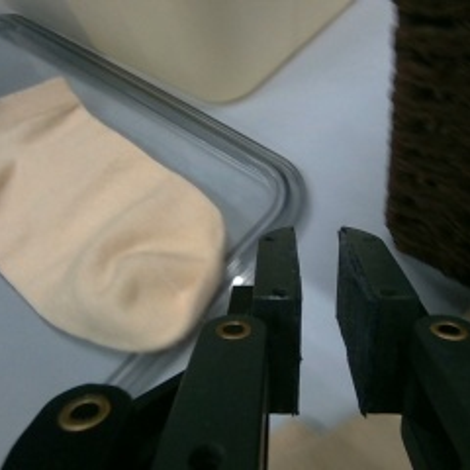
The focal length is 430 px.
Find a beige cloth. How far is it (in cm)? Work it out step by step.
Location: (96, 230)
Opposite edges: (18, 290), (129, 144)
Size in the image = √((129 − 18)² + (290 − 144)²) = 183 px
Real size ≈ 8.0 cm
Depth = focal length × real size ÷ size in the image = 430 × 8.0 ÷ 183 = 18.8 cm
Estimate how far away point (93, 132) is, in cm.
21.2
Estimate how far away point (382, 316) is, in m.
0.069
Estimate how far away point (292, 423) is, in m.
0.135
